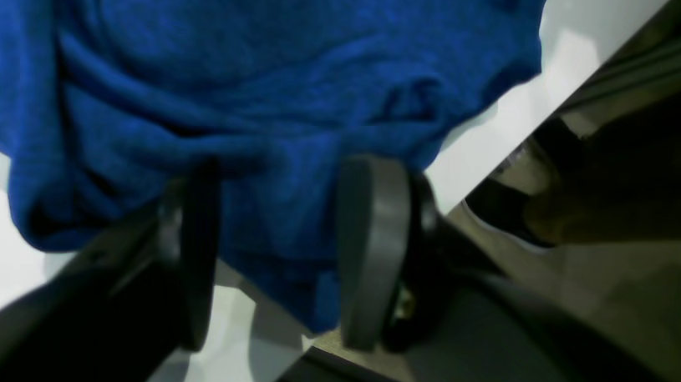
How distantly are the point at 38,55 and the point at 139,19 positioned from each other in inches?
1.28

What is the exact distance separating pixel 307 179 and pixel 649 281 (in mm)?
1695

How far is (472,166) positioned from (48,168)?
0.174 m

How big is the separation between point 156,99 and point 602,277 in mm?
1551

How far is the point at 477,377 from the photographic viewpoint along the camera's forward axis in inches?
2.88

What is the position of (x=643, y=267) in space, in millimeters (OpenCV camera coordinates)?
(940, 242, 1497)

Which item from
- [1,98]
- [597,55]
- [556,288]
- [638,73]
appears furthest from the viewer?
[556,288]

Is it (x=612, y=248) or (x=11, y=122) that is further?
(x=612, y=248)

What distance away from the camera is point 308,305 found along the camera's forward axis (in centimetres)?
15.9

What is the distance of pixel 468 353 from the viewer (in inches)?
2.97

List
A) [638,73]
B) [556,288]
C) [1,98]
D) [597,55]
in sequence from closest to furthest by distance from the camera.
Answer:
[1,98], [597,55], [638,73], [556,288]

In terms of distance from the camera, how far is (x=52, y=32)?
0.124 metres

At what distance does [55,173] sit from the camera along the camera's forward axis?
0.392 feet

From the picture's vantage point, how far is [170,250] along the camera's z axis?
0.262 ft

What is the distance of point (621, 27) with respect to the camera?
0.270 meters

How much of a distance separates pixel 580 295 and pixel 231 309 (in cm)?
143.2

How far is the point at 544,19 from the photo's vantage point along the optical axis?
0.247 m

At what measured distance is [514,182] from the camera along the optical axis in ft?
4.153

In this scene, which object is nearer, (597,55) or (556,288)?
(597,55)

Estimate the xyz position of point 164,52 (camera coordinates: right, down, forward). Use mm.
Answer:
(-57, -44, 143)

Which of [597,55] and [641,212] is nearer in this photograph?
[597,55]

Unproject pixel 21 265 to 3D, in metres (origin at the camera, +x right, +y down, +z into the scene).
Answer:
(-0.103, 0.024, 0.135)

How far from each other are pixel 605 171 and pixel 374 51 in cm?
97.0
